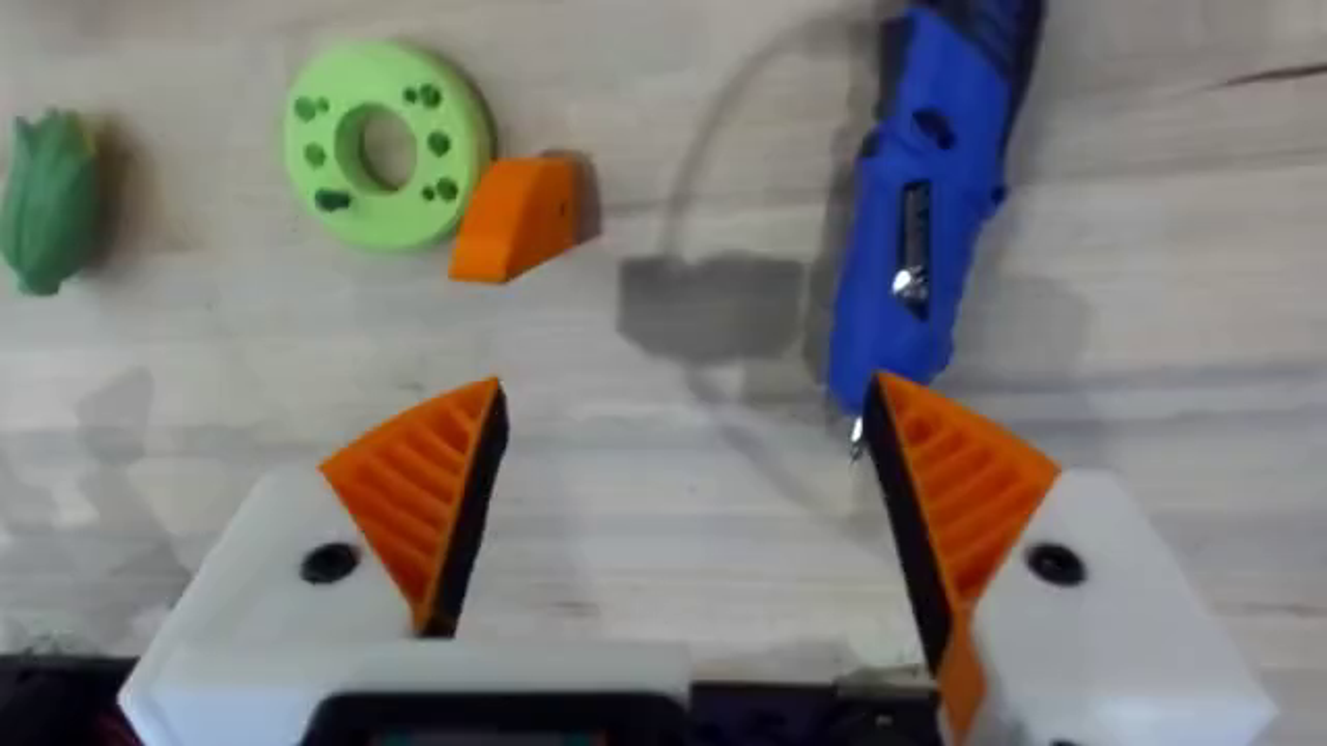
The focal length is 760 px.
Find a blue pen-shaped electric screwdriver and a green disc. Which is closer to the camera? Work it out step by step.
Blue pen-shaped electric screwdriver: pixel (969, 40), depth ≈ 25.7 cm
Green disc: pixel (365, 79), depth ≈ 31.2 cm
Compare the depths: 25.7 < 31.2
Answer: blue pen-shaped electric screwdriver
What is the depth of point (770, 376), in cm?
34.3
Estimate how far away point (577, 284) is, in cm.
34.5
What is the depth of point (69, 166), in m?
0.34
